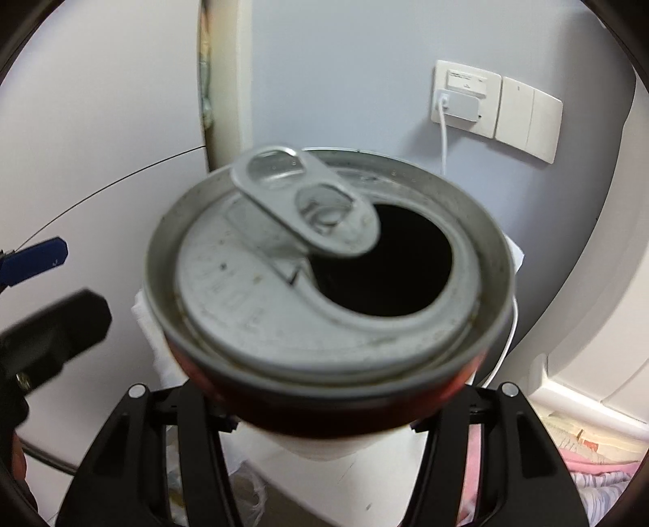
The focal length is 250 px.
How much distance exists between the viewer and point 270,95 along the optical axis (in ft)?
1.335

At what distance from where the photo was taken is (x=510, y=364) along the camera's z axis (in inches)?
12.00

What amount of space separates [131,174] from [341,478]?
1.626 feet

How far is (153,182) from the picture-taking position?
13.75 inches

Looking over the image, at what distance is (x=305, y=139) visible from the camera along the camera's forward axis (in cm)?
43.6

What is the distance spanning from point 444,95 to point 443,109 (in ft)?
0.067

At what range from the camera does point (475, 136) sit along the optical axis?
24.6cm

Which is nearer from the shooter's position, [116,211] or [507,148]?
[507,148]

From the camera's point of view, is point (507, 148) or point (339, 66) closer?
point (507, 148)

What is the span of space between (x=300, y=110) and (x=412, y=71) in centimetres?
23.0

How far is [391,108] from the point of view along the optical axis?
0.301 metres

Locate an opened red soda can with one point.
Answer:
(325, 292)

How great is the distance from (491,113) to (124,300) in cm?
69.0

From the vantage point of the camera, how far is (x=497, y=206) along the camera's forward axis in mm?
277

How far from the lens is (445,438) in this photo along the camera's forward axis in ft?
0.157

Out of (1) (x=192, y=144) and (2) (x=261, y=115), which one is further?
(2) (x=261, y=115)

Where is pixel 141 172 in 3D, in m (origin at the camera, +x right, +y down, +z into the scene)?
(-0.307, -0.166, 0.321)

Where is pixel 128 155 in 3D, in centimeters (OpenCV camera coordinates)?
(-31.7, -18.8, 28.5)
